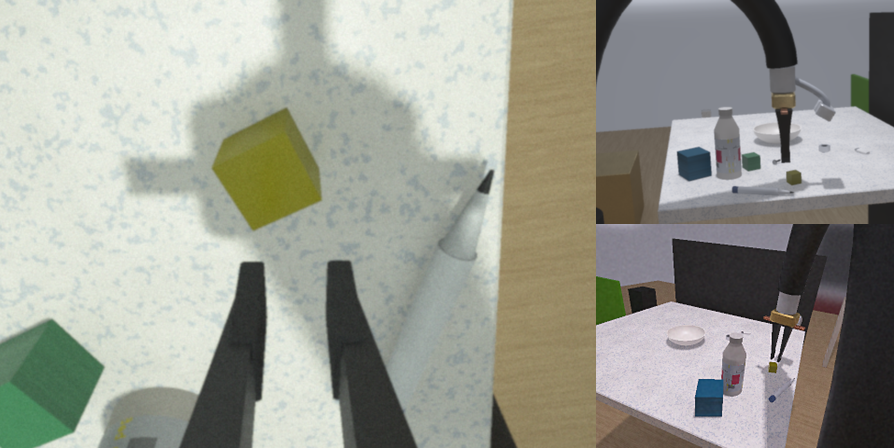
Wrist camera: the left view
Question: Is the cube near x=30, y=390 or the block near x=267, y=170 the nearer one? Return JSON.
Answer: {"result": "block"}

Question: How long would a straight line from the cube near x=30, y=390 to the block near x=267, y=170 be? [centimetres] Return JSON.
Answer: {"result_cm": 12.1}

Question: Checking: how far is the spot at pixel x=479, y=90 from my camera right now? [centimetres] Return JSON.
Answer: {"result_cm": 13.9}

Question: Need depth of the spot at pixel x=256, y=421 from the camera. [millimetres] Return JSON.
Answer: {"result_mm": 220}

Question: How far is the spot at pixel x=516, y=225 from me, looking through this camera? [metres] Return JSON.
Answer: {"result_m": 1.263}

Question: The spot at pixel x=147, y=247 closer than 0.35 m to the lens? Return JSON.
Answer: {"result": true}

